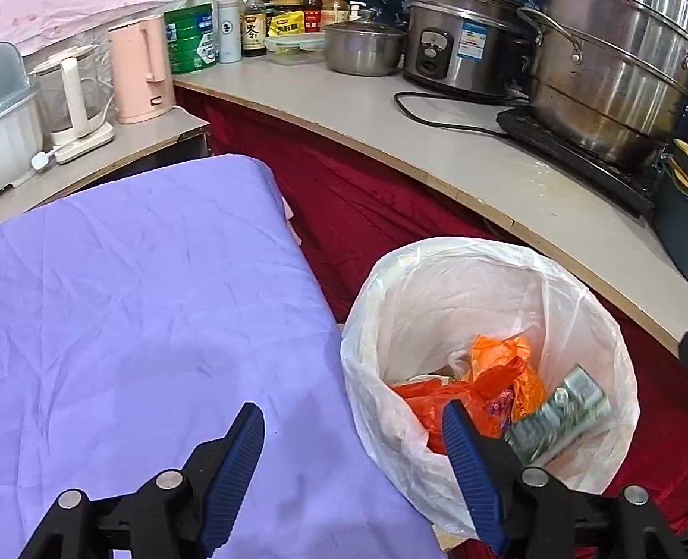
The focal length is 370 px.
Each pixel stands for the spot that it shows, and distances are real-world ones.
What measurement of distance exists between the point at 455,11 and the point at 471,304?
56.8 cm

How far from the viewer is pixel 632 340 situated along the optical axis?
302mm

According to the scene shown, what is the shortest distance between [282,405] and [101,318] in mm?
185

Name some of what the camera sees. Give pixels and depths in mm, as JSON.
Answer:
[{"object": "curved pale bench", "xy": [469, 163], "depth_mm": 436}, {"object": "silver-green drink carton", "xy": [558, 418], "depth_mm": 242}]

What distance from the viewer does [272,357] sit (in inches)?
10.44

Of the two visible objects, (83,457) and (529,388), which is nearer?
(83,457)

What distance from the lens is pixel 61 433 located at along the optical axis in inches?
7.61

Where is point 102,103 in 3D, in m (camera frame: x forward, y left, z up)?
(0.610, 0.529, 0.402)

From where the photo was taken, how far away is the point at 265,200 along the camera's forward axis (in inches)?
16.11

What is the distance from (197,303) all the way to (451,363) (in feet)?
0.919

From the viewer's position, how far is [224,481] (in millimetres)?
76

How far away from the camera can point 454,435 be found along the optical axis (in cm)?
10.2

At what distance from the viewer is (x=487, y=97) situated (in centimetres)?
64.5

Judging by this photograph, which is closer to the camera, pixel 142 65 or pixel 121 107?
pixel 142 65

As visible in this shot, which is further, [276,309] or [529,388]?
[529,388]

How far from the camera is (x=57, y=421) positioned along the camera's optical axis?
0.653 feet

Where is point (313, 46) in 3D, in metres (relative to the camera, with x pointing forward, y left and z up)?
(0.751, 0.074, 0.564)

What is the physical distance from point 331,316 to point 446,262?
121 millimetres
